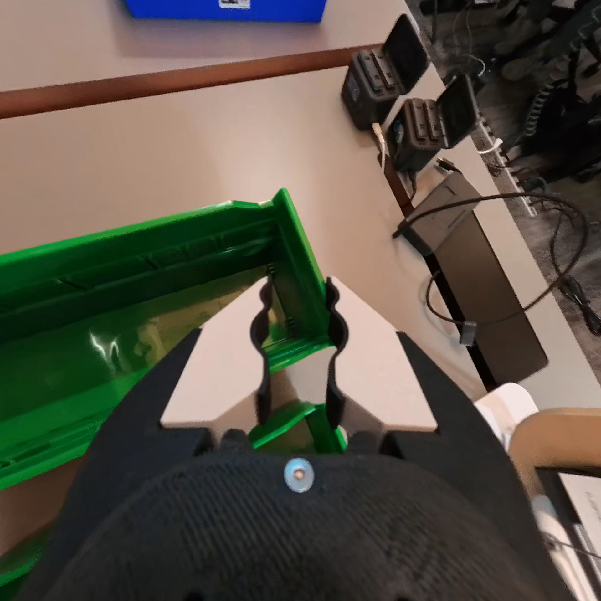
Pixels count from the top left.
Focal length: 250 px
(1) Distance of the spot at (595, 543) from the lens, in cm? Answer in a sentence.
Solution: The camera is separated from the spot at (595, 543) by 15 centimetres.
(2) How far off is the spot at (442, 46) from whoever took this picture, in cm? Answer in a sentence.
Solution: In this image, the depth of the spot at (442, 46) is roughly 146 centimetres.
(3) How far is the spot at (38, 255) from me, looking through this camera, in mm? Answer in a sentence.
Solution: From where the picture was taken, the spot at (38, 255) is about 127 millimetres away.
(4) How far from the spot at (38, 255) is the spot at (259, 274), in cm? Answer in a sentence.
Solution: The straight-line distance between the spot at (259, 274) and the spot at (38, 255) is 17 centimetres.
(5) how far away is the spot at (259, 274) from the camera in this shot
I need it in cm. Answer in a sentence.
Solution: The spot at (259, 274) appears at a camera distance of 28 centimetres.
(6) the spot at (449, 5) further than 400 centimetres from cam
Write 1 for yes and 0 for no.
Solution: 0
